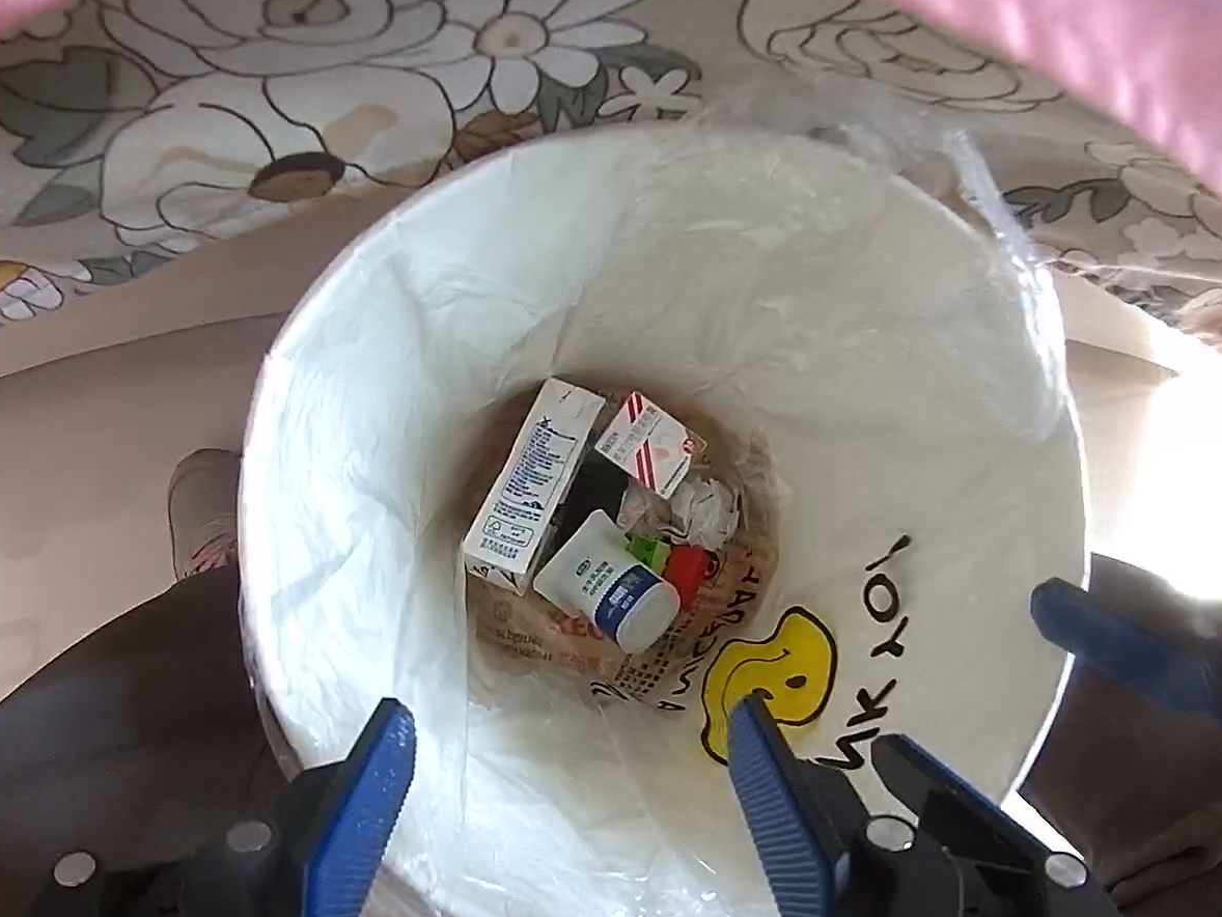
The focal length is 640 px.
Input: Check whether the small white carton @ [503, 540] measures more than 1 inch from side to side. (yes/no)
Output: yes
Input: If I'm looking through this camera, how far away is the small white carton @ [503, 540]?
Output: 13.4 inches
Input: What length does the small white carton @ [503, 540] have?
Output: 4.9 inches
